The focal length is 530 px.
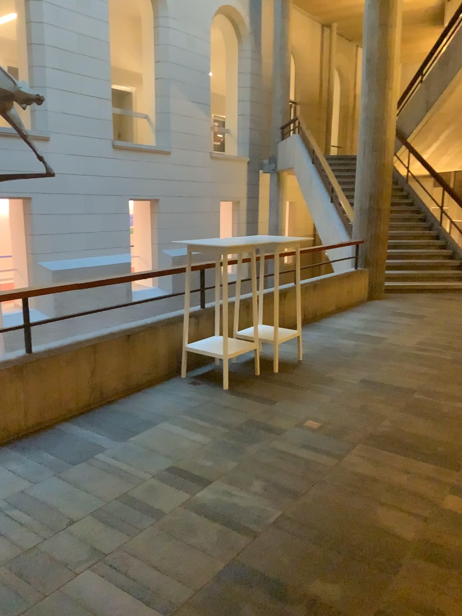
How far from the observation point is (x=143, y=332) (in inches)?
170

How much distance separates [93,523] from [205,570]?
24.6 inches

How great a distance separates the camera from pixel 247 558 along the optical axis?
2.27 metres

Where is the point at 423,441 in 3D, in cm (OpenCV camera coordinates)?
(122, 85, 337)

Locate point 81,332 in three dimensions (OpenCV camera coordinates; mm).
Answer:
(-1128, 183, 3956)

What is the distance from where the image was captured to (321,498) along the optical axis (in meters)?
2.73

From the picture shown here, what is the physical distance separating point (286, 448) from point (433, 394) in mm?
1533

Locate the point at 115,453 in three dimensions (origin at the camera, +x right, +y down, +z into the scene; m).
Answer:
(-0.69, 0.88, 3.17)

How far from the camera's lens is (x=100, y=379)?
3958 millimetres

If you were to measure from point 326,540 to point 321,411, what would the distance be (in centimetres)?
150

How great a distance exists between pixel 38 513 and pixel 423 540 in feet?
5.93

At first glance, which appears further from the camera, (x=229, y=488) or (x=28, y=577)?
(x=229, y=488)

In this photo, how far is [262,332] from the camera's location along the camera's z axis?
4877 mm

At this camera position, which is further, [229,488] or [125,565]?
[229,488]

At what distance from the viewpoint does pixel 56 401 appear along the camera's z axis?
143 inches

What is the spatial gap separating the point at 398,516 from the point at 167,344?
2.49 meters

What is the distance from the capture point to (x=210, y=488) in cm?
281

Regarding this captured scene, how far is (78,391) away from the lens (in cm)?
380

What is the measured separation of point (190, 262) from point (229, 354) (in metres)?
0.85

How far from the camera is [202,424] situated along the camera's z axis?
363 cm
